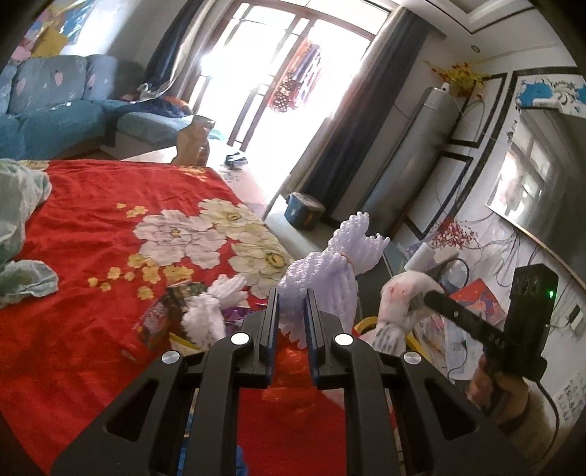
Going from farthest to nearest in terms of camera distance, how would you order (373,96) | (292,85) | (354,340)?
(292,85)
(373,96)
(354,340)

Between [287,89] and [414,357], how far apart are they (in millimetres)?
3112

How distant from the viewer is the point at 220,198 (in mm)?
526

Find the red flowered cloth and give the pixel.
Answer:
(92, 264)

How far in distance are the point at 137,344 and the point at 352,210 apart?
88.11 inches

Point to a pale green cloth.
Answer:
[22,234]

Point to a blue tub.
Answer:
[304, 214]

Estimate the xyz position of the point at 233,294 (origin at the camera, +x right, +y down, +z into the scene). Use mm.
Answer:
(-75, 73, 276)

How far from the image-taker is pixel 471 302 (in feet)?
2.586

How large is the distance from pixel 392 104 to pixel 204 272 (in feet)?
7.213

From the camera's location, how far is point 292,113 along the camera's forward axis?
8.690 ft

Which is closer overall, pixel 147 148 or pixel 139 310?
pixel 139 310

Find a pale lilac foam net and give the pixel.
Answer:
(326, 275)

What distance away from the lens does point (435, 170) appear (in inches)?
67.78

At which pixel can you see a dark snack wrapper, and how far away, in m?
[161, 318], 0.201 m

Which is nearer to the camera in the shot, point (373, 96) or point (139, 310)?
point (139, 310)

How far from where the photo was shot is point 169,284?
265 millimetres

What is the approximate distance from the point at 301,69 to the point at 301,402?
3007 mm

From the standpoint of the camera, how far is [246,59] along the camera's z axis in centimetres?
192.9

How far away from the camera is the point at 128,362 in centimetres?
15.4

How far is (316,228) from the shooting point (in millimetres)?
2179

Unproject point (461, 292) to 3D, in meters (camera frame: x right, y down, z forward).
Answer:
(0.858, 0.277, 0.885)

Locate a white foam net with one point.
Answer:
[209, 311]
